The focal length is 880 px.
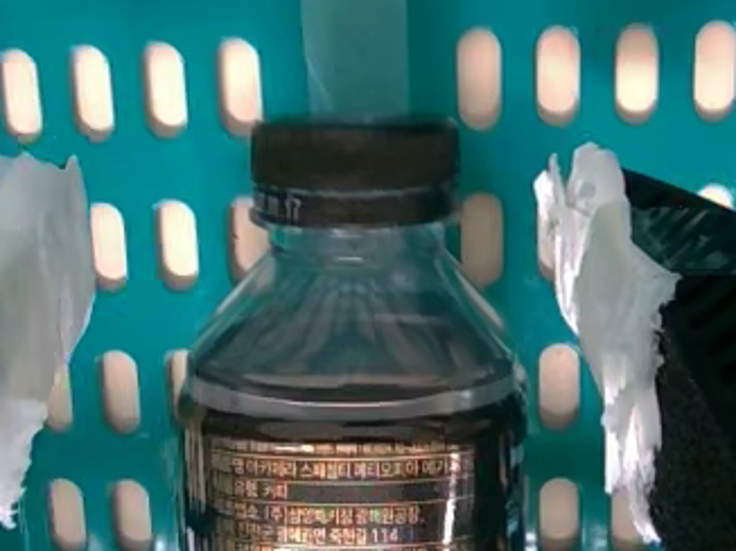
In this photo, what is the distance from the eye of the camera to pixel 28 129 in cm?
21.6

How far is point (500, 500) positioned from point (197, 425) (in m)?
0.06

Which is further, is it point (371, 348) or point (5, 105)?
point (5, 105)

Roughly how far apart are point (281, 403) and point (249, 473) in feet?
0.04

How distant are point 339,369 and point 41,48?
0.383 feet

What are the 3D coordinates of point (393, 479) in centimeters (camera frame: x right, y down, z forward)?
(0.4, 3.4, 15.1)

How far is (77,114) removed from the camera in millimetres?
214

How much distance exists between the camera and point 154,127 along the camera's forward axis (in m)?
0.21

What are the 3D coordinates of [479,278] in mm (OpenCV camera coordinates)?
(28, 1, 218)

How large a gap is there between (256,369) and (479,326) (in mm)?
42

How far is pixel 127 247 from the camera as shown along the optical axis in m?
0.22

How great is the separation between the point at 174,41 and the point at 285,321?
8.4 centimetres

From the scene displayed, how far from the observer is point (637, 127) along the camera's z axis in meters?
0.21

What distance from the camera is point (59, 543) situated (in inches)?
9.69

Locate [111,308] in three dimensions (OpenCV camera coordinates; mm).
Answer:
(-65, 8, 227)

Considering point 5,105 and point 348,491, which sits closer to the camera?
point 348,491

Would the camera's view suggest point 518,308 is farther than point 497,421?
Yes

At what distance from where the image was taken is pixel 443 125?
0.17m

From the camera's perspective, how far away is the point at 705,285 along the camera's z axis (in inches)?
3.86

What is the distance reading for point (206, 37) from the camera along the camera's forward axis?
20.6cm

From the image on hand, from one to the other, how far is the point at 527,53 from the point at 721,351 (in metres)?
0.13
